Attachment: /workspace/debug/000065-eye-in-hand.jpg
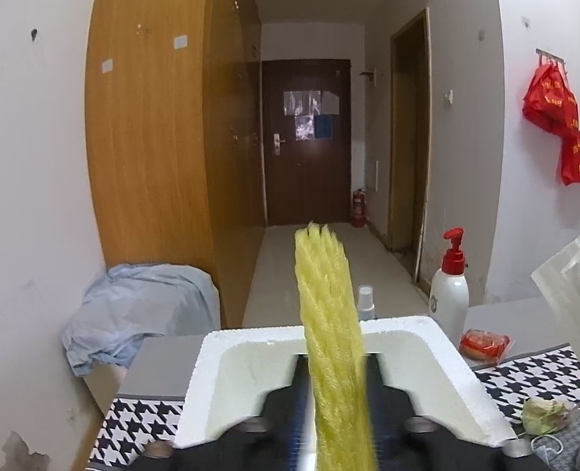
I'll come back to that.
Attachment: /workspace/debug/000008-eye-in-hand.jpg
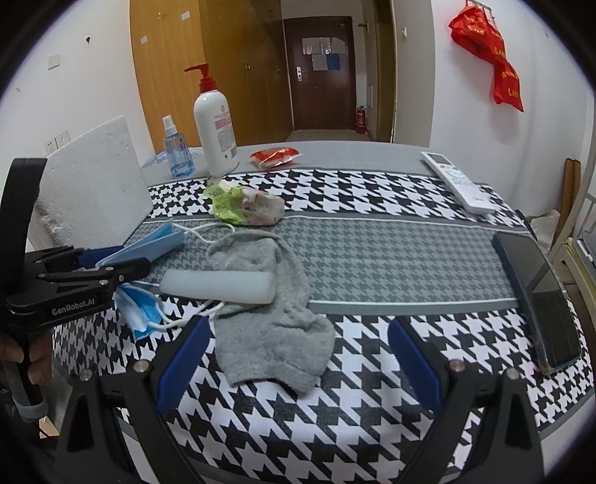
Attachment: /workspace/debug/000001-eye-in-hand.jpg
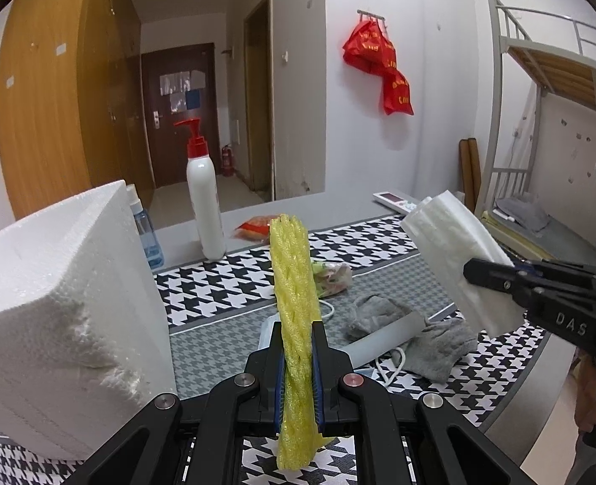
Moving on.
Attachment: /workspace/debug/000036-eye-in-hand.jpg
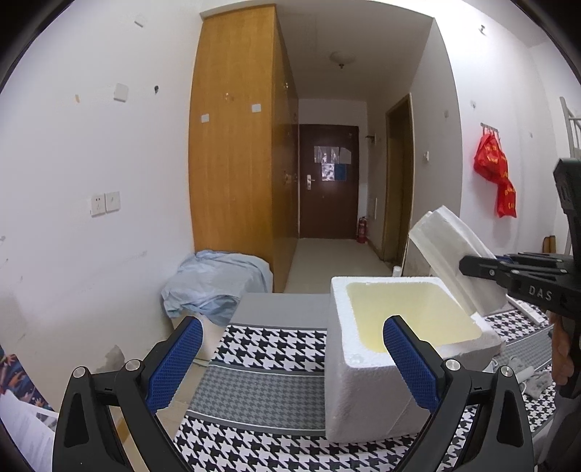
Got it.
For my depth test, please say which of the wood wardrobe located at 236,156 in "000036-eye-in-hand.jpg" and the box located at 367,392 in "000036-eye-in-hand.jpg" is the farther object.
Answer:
wood wardrobe
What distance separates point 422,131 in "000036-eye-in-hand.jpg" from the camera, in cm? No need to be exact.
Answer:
155
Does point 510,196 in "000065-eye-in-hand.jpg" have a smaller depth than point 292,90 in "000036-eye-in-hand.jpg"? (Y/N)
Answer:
Y
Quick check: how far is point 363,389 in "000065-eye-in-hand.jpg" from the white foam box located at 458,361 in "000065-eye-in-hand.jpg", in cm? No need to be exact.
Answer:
12
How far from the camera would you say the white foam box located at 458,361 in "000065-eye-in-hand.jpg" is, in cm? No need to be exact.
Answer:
18
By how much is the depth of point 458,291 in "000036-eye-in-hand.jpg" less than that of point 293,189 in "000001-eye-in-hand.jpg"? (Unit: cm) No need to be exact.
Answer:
171
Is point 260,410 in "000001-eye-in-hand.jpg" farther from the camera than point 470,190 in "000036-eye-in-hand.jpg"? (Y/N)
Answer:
N
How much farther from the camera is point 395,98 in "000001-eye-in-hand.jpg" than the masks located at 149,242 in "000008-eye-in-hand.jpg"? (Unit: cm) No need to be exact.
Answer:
109
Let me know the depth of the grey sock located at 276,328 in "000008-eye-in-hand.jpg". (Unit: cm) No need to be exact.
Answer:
13
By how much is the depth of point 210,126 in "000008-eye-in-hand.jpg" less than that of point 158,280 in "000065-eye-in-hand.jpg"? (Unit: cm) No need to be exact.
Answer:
98
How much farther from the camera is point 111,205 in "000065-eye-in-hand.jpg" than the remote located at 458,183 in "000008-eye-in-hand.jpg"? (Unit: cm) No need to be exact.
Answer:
107
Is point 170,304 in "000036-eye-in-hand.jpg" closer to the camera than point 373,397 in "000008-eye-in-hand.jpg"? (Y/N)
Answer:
N
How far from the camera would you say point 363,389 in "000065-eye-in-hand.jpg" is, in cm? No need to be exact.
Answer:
10
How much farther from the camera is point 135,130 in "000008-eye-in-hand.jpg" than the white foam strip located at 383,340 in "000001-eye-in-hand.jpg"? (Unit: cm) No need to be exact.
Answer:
89
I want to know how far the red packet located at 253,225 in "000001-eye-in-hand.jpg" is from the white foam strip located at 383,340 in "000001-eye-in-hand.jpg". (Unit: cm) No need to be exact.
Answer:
27
